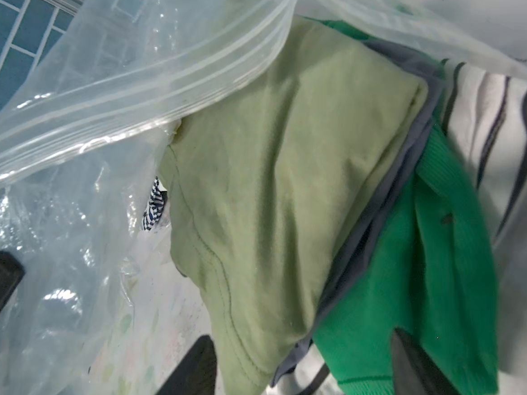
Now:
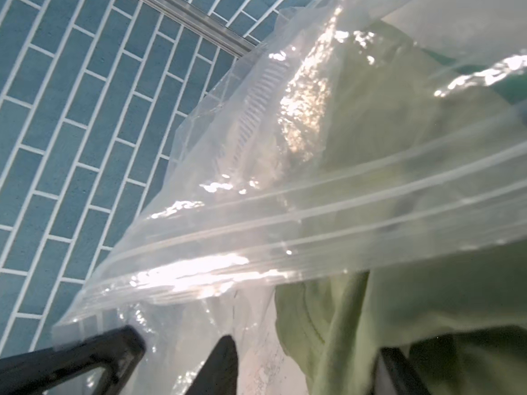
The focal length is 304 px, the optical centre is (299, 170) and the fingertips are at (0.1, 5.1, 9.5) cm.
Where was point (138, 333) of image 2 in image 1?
[15, 257]
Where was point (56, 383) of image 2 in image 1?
out of view
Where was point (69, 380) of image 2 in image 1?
out of view
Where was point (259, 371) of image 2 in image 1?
[177, 337]
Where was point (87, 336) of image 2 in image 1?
out of view
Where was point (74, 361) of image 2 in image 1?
out of view
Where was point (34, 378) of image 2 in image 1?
out of view
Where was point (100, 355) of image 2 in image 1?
out of view
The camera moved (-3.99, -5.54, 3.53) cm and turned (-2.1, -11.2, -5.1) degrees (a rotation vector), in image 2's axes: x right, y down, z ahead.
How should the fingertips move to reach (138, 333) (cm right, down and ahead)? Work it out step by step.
Match in image 1: (15, 257)
Lens distortion: small
Corrected for the turn = (15, 257) rotated by (2.1, 11.2, 5.1) degrees = (107, 214)
Parallax in y = 214 − 333 = -119 px
Pixels from centre = 214 − 170 = 44 px
Depth = (focal length × move down − pixels from centre × move ahead) ÷ parallax = (304 × (-5.54) − 44 × 3.53) ÷ (-119) = (-1684.16 − 155.32) ÷ (-119) = -1839.48 ÷ (-119) = 15.5 cm
Right of the camera ≈ -8.2 cm
Down from the camera ≈ 7.8 cm
Offset = (right, down, depth) − fingertips = (-8.2, 7.8, 15.5) − (0.1, 5.1, 9.5) = (-8.3, 2.7, 6.0) cm
Between the fingers? no
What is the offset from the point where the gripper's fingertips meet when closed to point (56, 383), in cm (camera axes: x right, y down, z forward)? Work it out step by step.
Match in image 1: out of view, so can't triangulate
Depth ≈ 13.2 cm
Right of the camera ≈ -10.6 cm
Down from the camera ≈ 8.7 cm
Offset = (right, down, depth) − fingertips = (-10.6, 8.7, 13.2) − (0.1, 5.1, 9.5) = (-10.7, 3.6, 3.7) cm
Between the fingers? no
